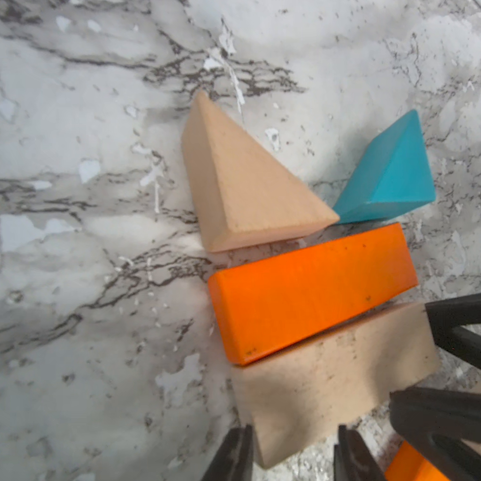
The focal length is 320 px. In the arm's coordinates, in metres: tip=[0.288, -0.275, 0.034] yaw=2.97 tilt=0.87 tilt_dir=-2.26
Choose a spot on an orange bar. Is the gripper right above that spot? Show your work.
Orange bar: at (287, 296)
Where the gripper would land: (276, 433)
Offset right in the picture: about 0.003 m
Offset up in the picture: about 0.040 m
Picture right, in the arm's axes = (cos(yaw), sin(yaw)) = (cos(2.97), sin(2.97)) = (-0.985, 0.171)
Picture up, in the arm's axes = (-sin(yaw), cos(yaw)) = (-0.171, -0.985)
Move = offset right * picture right + offset up * picture up = 0.003 * (-0.985, 0.171) + 0.040 * (-0.171, -0.985) = (-0.010, -0.039) m
Goal = tip + move = (0.288, -0.275) + (-0.010, -0.039) = (0.278, -0.314) m
Distance to move = sqrt((-0.010)^2 + (-0.039)^2) = 0.040 m
Lined up (within 0.02 m)? 0.040 >= 0.02, so no
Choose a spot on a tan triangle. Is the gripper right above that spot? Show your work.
Tan triangle: at (255, 204)
Where the gripper would land: (276, 433)
Offset right in the picture: about -0.017 m
Offset up in the picture: about 0.062 m
Picture right, in the arm's axes = (cos(yaw), sin(yaw)) = (cos(2.97), sin(2.97)) = (-0.985, 0.171)
Picture up, in the arm's axes = (-sin(yaw), cos(yaw)) = (-0.171, -0.985)
Move = offset right * picture right + offset up * picture up = -0.017 * (-0.985, 0.171) + 0.062 * (-0.171, -0.985) = (0.006, -0.064) m
Goal = tip + move = (0.288, -0.275) + (0.006, -0.064) = (0.294, -0.339) m
Distance to move = sqrt(0.006^2 + (-0.064)^2) = 0.064 m
Lined up (within 0.02 m)? 0.064 >= 0.02, so no
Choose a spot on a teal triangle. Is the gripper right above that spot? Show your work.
Teal triangle: at (389, 186)
Where the gripper would land: (276, 433)
Offset right in the picture: about 0.039 m
Offset up in the picture: about 0.080 m
Picture right, in the arm's axes = (cos(yaw), sin(yaw)) = (cos(2.97), sin(2.97)) = (-0.985, 0.171)
Picture up, in the arm's axes = (-sin(yaw), cos(yaw)) = (-0.171, -0.985)
Move = offset right * picture right + offset up * picture up = 0.039 * (-0.985, 0.171) + 0.080 * (-0.171, -0.985) = (-0.052, -0.072) m
Goal = tip + move = (0.288, -0.275) + (-0.052, -0.072) = (0.236, -0.347) m
Distance to move = sqrt((-0.052)^2 + (-0.072)^2) = 0.089 m
Lined up (within 0.02 m)? 0.089 >= 0.02, so no
